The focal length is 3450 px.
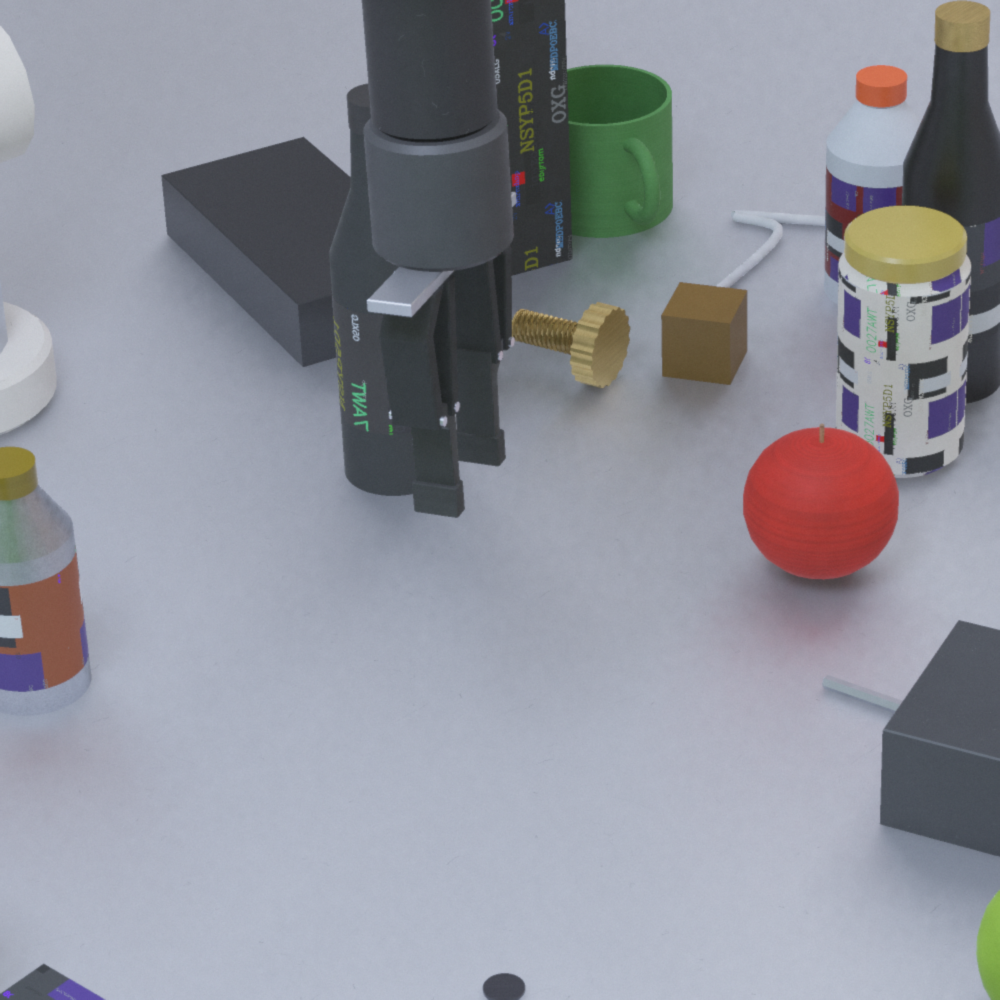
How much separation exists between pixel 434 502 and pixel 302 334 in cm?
43.8

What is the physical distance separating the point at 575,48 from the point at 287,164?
0.315 metres

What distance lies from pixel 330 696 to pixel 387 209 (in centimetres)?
31.5

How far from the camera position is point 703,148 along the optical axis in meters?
2.263

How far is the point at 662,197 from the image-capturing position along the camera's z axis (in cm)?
217.0

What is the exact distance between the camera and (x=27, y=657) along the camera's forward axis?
1732 mm

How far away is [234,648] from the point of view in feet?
5.889

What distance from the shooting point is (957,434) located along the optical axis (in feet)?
6.262

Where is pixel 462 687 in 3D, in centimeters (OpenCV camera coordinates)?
(-1.9, 9.6, 175.8)

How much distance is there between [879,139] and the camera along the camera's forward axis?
201.7cm

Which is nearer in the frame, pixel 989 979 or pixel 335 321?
pixel 989 979

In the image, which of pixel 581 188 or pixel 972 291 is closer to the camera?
pixel 972 291

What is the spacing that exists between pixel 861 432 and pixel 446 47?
0.484 m

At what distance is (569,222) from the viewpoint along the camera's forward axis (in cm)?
212.5

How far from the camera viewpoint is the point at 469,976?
1.567 metres

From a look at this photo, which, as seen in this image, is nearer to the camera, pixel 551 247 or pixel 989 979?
pixel 989 979

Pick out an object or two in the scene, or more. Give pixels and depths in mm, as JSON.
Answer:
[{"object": "box", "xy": [266, 236], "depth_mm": 2088}, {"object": "block", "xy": [704, 333], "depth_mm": 1991}]

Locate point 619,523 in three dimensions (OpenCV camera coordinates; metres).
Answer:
(0.065, 0.013, 1.883)
